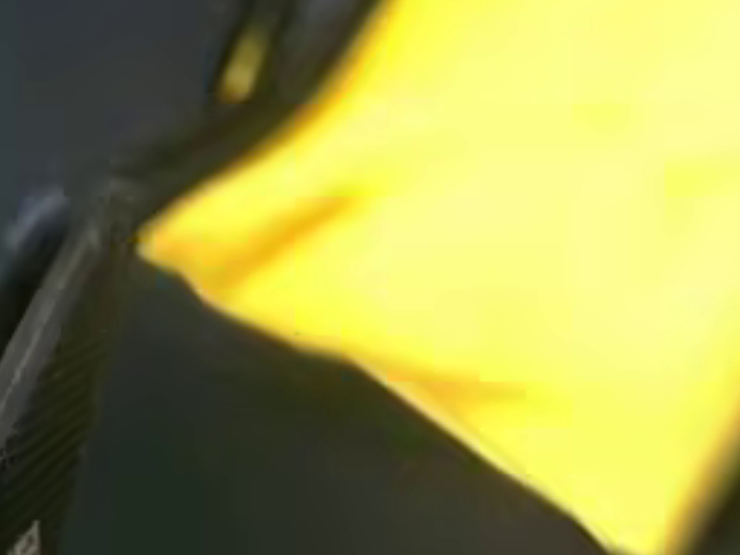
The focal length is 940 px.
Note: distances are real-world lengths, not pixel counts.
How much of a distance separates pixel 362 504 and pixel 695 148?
0.12 meters

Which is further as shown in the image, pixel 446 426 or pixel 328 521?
pixel 328 521

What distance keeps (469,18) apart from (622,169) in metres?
0.05

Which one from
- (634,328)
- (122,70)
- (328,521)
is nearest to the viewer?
(634,328)

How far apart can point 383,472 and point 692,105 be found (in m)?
0.12

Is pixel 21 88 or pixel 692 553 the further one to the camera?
pixel 21 88

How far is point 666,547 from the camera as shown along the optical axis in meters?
0.20

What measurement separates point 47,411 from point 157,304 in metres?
0.18

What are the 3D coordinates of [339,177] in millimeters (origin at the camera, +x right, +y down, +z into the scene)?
(-7, -22, 206)

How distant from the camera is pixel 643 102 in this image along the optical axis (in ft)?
0.64

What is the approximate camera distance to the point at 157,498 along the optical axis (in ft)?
0.86

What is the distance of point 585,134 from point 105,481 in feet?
0.55

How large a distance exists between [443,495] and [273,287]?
0.07 metres

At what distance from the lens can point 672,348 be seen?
0.604ft

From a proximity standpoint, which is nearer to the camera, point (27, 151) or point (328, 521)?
point (328, 521)

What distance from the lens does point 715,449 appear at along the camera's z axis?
19.1cm

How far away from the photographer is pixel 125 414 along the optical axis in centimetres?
27.4

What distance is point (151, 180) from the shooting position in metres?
0.20

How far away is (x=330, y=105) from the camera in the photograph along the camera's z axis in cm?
21.4

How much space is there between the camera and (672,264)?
0.608ft

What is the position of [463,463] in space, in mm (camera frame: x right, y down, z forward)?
(24, 47, 236)

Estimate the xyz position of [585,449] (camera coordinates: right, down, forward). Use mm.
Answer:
(44, 35, 191)

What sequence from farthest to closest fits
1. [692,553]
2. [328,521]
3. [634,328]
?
[328,521] → [692,553] → [634,328]
